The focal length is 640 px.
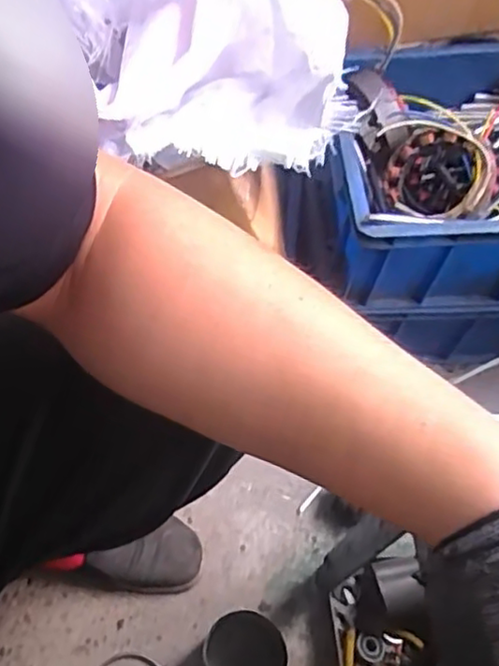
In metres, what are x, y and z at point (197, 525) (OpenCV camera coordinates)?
(-0.072, 0.259, 0.821)

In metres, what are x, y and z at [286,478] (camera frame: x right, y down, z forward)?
(0.045, 0.206, 0.881)

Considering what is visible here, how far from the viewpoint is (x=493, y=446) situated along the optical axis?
273 millimetres

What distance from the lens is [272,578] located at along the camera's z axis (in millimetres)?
804

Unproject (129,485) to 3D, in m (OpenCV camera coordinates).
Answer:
(-0.077, 0.099, 0.389)

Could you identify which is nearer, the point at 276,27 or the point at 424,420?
the point at 424,420

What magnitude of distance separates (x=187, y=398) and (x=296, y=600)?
1.827ft

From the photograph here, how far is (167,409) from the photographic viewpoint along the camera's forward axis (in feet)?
1.097

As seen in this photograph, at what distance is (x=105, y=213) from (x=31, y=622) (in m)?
0.620

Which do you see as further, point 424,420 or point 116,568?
point 116,568

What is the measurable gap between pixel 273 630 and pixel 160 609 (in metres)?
0.159

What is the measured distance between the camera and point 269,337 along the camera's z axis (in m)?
0.289

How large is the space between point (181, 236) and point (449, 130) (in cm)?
56.0

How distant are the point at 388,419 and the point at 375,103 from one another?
63.8 cm

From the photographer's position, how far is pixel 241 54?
0.796m

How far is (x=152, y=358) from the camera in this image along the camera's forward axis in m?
0.327

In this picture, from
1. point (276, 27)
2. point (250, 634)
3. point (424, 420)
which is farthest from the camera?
point (276, 27)

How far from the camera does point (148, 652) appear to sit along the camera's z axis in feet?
2.376

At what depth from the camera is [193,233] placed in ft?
1.040

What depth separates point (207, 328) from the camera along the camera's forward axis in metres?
0.304

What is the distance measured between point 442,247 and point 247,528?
0.409 meters

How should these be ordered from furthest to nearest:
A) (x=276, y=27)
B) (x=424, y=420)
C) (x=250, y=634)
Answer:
(x=276, y=27)
(x=250, y=634)
(x=424, y=420)
